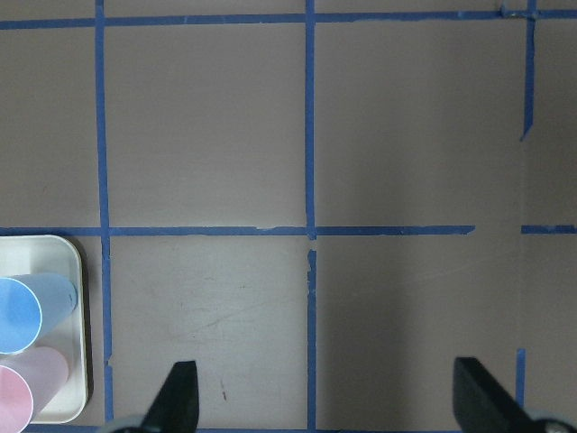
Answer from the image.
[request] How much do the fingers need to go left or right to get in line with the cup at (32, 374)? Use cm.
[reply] left 28.1
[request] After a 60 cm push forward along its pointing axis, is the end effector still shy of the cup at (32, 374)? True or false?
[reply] false
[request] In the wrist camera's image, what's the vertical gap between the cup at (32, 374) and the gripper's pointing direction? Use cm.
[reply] down 13.4
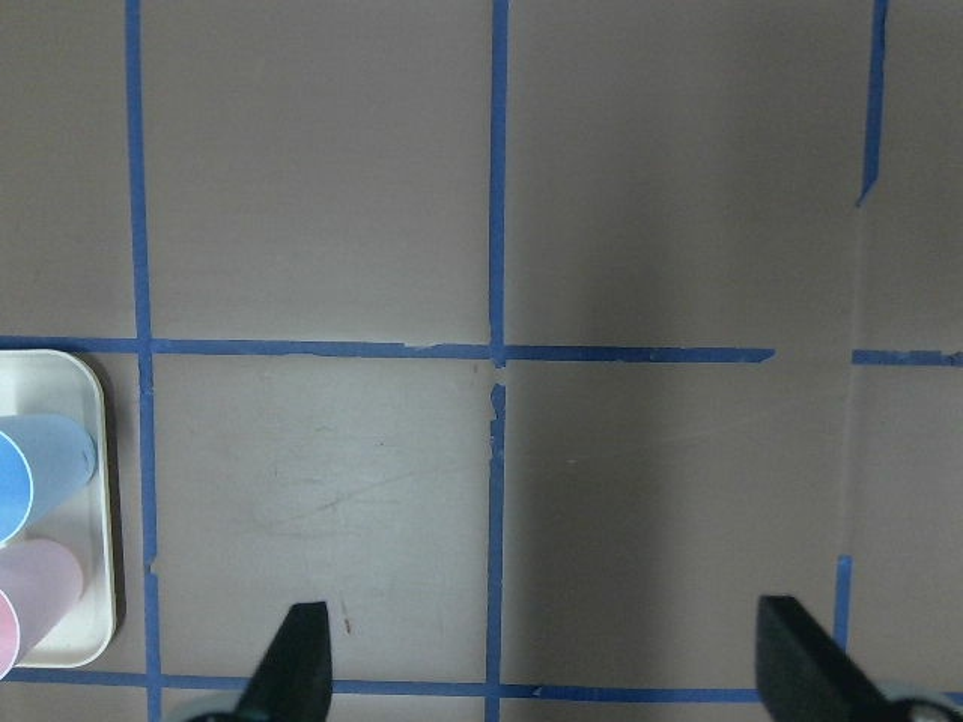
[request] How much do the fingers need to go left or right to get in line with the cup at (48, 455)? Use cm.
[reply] left 28.2
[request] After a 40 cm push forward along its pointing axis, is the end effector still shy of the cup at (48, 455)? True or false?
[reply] false
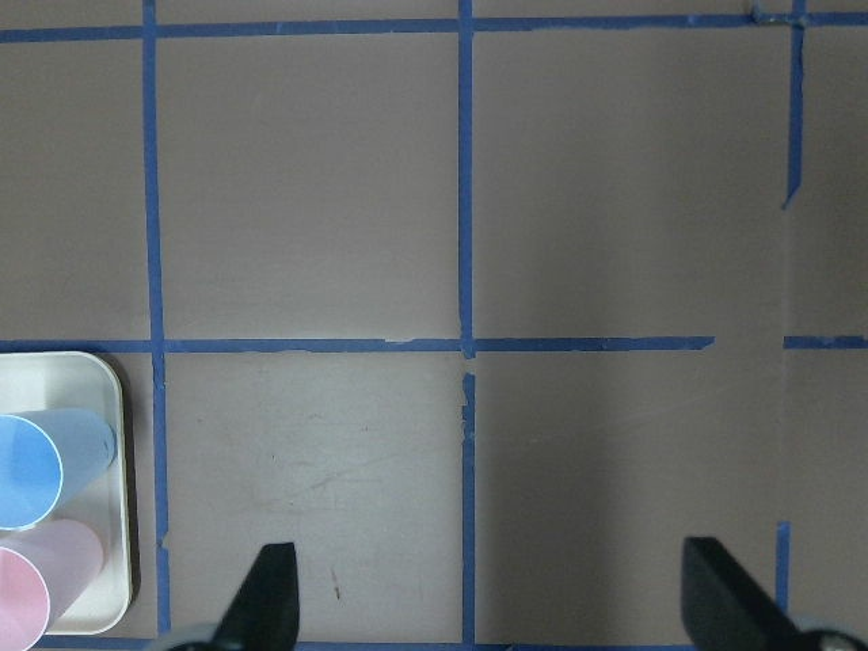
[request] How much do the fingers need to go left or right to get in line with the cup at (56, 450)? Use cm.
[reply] left 26.8
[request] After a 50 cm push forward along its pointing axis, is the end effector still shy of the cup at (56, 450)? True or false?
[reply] false
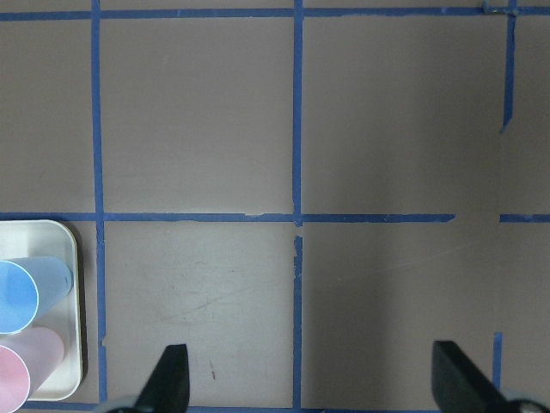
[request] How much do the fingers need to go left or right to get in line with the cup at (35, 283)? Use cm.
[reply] left 26.5
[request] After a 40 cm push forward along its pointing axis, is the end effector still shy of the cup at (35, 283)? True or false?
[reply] false
